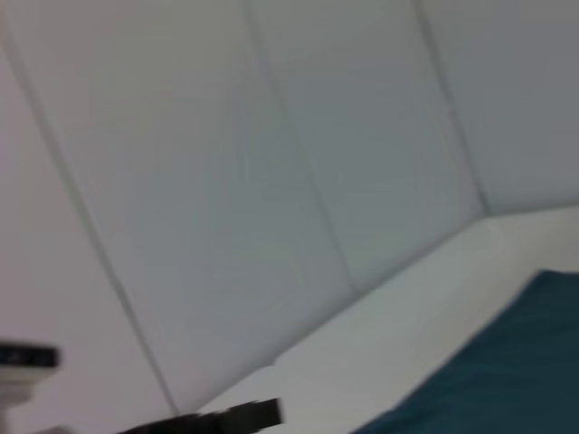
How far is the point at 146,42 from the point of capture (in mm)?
848

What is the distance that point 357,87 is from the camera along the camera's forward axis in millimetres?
1053

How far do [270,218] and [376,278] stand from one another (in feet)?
0.85

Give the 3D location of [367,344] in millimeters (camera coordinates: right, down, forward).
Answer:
(107, 184, 809)

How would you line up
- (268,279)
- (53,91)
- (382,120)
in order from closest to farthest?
(53,91), (268,279), (382,120)

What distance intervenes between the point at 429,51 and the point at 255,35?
0.40m

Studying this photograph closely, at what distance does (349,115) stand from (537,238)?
398 mm

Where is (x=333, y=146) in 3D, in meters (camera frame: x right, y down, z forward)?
(0.072, -0.137, 1.022)

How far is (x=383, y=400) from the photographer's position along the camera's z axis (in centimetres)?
64.0

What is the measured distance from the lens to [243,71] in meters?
0.93

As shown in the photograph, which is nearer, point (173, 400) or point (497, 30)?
point (173, 400)

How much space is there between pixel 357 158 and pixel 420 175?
0.16m

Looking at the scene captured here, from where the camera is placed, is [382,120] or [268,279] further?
[382,120]

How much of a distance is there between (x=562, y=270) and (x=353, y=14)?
59.6 centimetres

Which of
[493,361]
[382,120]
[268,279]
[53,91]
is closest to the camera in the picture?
[493,361]

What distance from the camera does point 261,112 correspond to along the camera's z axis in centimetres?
94.8

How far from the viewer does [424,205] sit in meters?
1.13

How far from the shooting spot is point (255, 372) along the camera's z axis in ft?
2.92

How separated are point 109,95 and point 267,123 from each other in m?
0.27

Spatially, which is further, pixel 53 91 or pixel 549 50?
pixel 549 50

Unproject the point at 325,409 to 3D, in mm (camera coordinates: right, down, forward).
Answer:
(37, 234, 680)

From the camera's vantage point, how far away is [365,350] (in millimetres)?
792

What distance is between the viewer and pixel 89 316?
2.590 ft
